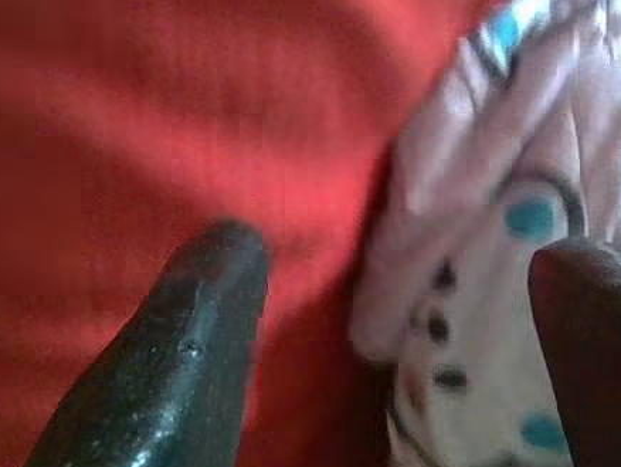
Which one is closer up, the point at x=162, y=149 or the point at x=478, y=305?
Options: the point at x=478, y=305 | the point at x=162, y=149
=> the point at x=162, y=149
What's the camera's distance to the point at x=420, y=202?
Options: 83.7 centimeters | 53.0 centimeters | 33.5 centimeters | 132.3 centimeters
=> 33.5 centimeters
how much farther is the point at x=482, y=283 compared to the point at x=216, y=325
Options: 5.2 centimeters | 25.9 centimeters | 15.2 centimeters | 8.9 centimeters
=> 25.9 centimeters
Checking: how far is the point at x=194, y=91 from my camera right now?
Options: 14.0 centimeters | 4.8 centimeters | 9.8 centimeters | 6.8 centimeters
=> 14.0 centimeters
